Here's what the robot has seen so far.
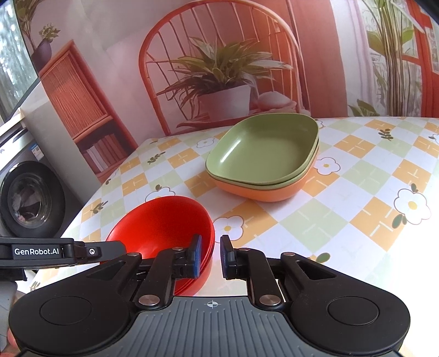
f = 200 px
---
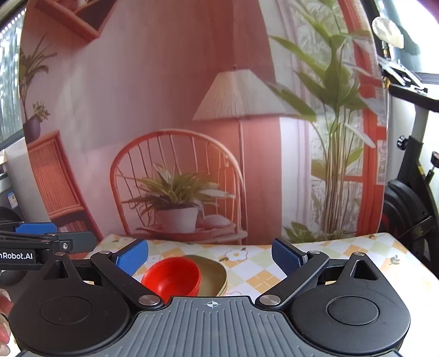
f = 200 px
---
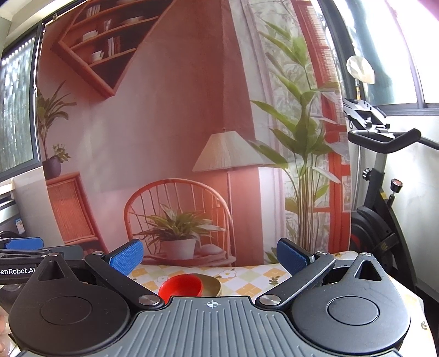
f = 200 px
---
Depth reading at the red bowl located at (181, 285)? 52.1cm.
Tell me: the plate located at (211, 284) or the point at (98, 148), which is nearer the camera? The plate located at (211, 284).
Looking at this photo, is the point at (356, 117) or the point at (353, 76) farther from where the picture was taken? The point at (353, 76).
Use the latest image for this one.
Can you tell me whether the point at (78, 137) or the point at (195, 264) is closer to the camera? The point at (78, 137).
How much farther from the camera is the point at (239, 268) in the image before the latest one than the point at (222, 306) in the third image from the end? 40.2cm.
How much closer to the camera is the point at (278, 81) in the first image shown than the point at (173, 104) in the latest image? 18.7cm.
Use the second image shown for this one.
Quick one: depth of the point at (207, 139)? 53.2cm.
